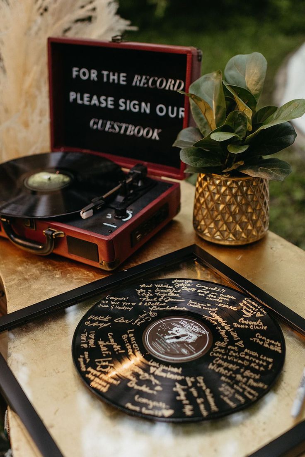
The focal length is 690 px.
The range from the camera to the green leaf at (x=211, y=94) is 4 feet.
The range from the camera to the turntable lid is 5 feet.
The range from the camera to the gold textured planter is 4 feet.
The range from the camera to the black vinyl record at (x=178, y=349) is 3 feet.
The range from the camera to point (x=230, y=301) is 4 feet.
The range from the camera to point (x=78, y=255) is 4 feet.
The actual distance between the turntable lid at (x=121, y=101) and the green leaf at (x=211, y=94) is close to 1 foot.
